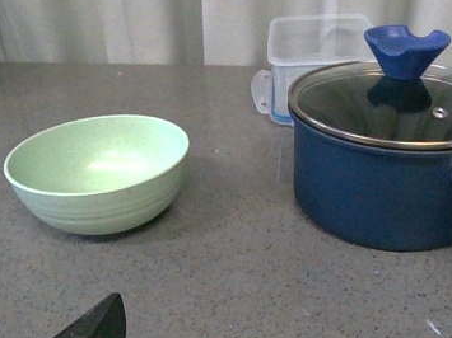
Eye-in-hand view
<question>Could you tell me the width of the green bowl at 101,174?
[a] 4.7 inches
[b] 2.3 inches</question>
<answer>[a]</answer>
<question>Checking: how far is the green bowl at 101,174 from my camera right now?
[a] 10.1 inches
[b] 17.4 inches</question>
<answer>[b]</answer>
